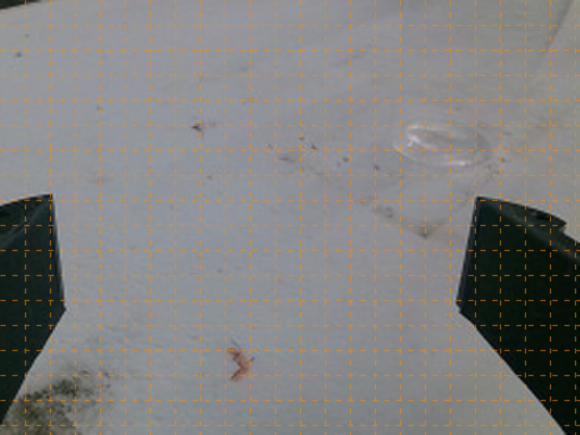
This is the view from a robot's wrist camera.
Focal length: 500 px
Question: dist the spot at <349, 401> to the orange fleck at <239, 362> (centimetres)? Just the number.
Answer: 3.2

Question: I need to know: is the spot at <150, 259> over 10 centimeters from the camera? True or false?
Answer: true

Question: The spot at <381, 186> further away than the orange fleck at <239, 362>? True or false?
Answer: true

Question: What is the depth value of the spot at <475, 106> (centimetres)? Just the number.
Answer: 22.1

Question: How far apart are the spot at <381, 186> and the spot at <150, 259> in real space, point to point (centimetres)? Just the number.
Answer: 10.4

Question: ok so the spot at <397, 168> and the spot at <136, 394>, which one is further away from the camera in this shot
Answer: spot at <397, 168>

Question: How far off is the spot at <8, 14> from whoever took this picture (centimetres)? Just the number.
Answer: 35.9

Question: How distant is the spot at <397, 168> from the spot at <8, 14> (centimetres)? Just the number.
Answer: 32.5

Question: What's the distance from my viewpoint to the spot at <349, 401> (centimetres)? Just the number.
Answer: 14.1

